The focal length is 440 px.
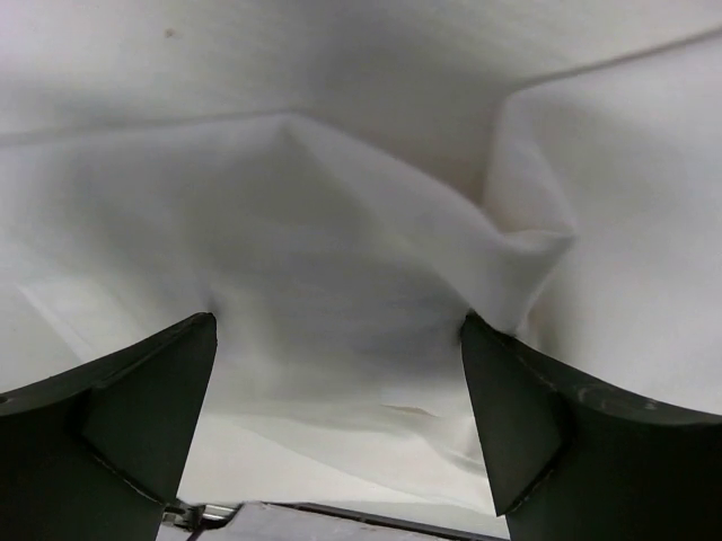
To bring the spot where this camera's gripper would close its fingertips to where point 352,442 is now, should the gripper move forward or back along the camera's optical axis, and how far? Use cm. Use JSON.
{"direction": "forward", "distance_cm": 5.6}

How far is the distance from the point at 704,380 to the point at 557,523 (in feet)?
0.390

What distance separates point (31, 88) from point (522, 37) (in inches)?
4.12

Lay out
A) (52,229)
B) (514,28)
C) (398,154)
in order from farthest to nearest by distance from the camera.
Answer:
1. (52,229)
2. (398,154)
3. (514,28)

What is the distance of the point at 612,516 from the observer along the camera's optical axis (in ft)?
0.215

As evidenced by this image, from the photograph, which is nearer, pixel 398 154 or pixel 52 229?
pixel 398 154

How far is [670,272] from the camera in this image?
12.2cm

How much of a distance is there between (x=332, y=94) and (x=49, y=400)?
0.258ft

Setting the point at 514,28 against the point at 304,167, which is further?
the point at 304,167

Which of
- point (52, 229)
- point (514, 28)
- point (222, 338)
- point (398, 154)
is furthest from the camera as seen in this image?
point (222, 338)

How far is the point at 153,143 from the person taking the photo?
0.346 ft

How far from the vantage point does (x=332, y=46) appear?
8.6cm

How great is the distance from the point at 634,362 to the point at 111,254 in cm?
17.6

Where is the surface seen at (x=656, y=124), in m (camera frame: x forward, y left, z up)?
(0.092, -0.064, 0.032)

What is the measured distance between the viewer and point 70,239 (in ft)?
0.432

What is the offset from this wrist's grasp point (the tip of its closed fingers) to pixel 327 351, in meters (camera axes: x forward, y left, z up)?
(0.006, 0.003, -0.010)

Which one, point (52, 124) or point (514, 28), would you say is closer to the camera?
point (514, 28)

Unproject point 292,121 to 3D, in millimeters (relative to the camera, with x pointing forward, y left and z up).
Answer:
(98, 13, 34)

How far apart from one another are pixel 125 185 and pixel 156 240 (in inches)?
0.75

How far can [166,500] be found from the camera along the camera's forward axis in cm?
11.4

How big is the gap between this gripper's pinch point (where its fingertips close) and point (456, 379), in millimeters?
49

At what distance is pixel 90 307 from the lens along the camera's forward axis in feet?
0.505

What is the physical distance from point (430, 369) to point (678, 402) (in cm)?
9.9

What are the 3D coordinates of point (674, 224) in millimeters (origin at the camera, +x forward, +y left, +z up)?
(110, -81, 13)

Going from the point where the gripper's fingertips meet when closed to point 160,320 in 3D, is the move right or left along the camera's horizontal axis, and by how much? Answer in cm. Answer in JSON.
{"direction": "left", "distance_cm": 6.3}

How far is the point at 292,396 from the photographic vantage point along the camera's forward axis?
180 millimetres

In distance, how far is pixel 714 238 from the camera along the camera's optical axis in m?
0.112
